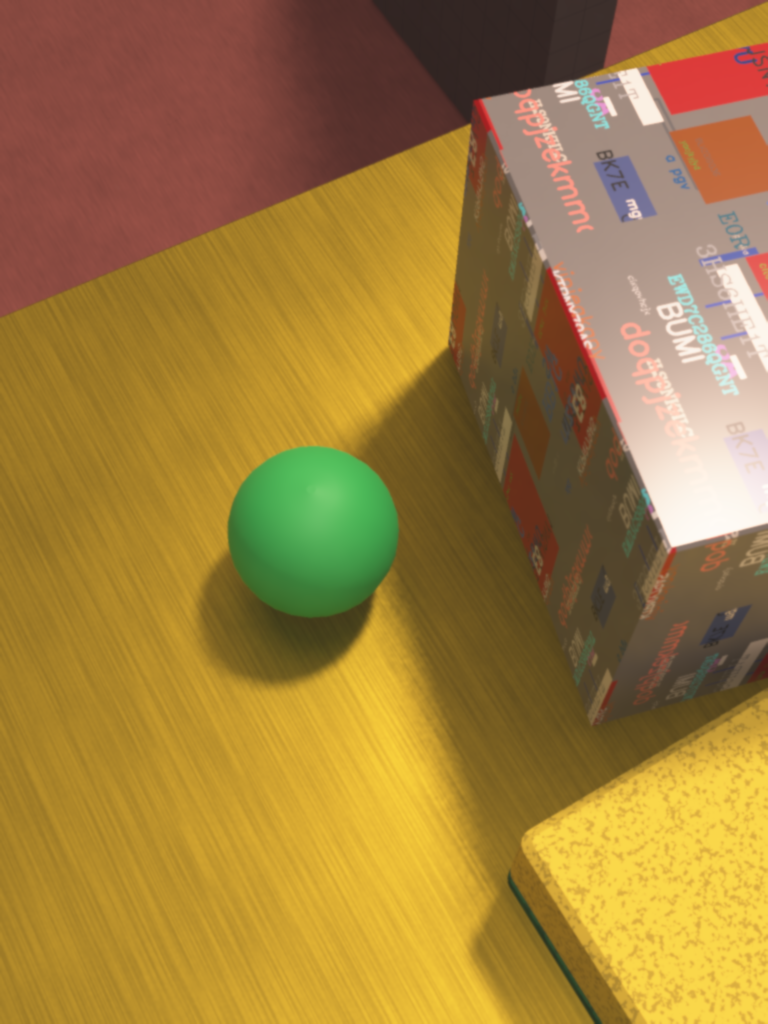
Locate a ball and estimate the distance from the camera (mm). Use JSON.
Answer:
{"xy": [313, 531], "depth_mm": 303}

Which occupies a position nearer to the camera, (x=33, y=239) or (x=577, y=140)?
(x=577, y=140)

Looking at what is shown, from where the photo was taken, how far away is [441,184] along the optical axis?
1.313ft

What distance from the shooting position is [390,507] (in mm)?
317

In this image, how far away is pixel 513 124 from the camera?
11.44 inches

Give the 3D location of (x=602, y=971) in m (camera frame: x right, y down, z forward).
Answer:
(0.042, 0.088, 0.267)

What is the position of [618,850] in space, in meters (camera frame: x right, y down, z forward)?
(0.047, 0.068, 0.276)

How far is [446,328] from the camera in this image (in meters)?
0.38

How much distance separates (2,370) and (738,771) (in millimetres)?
212

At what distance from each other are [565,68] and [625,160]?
1121 mm

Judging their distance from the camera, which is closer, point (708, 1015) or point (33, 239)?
point (708, 1015)

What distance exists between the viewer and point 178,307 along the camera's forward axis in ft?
1.24

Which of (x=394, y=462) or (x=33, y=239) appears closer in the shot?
(x=394, y=462)

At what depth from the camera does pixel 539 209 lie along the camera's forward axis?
0.28 m

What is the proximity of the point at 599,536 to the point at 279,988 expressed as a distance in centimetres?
11.7

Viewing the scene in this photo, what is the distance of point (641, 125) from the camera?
29.1cm

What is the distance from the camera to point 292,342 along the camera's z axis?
373mm

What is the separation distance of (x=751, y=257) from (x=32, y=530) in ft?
0.60
